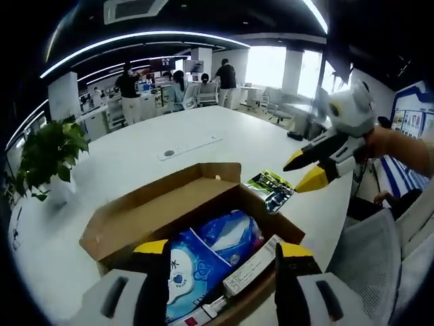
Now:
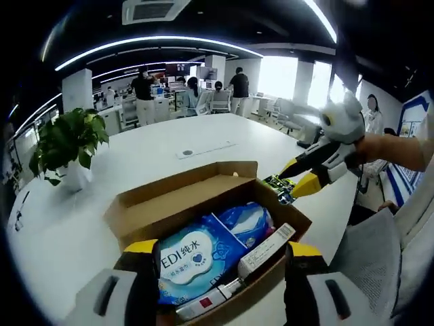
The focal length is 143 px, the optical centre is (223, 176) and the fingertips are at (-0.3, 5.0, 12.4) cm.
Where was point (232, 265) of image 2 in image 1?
[214, 286]
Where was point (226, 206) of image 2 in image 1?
[208, 218]
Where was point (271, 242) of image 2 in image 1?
[258, 259]
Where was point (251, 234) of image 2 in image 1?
[235, 250]
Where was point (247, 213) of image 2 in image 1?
[231, 224]
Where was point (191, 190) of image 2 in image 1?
[170, 199]
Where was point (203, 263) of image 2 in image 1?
[183, 284]
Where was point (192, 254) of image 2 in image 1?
[172, 274]
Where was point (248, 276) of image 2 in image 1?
[232, 297]
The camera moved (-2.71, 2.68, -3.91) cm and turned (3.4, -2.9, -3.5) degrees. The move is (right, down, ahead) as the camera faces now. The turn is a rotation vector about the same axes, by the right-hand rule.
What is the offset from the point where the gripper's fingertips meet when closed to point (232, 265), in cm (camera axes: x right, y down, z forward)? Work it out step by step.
In image 1: (214, 286)
Lens distortion: too large to triangulate
Estimated depth ≈ 19.3 cm
Right of the camera ≈ 1.3 cm
Down from the camera ≈ 13.9 cm
From the fingertips = (right, down, depth) - fingertips = (1.3, 13.9, 19.3) - (-0.3, 5.0, 12.4) = (1.6, 8.9, 6.9) cm
Between the fingers? no
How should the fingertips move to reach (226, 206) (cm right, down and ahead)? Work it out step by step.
In image 1: (208, 218)
Lens distortion: small
Without the rotation = (208, 218) rotated by (-3.4, 2.9, 3.5) degrees = (212, 226)
Disparity in y = 226 - 206 = 20 px
Pixels from centre = 226 - 176 = 50 px
Depth = (focal length · move down - pixels from centre · move ahead) / disparity = (143 · 2.68 - 50 · (-3.91)) / 20 = (383.24 - (-195.5)) / 20 = 578.74 / 20 = 28.9 cm
Right of the camera = (x - centre x) · depth / focal length = (226 - 223) · 28.9 / 143 = 0.6 cm
Down from the camera = (y - centre y) · depth / focal length = (206 - 176) · 28.9 / 143 = 6.1 cm
From the fingertips = (right, down, depth) - fingertips = (0.6, 6.1, 28.9) - (-0.3, 5.0, 12.4) = (0.9, 1.1, 16.5) cm
Between the fingers? no
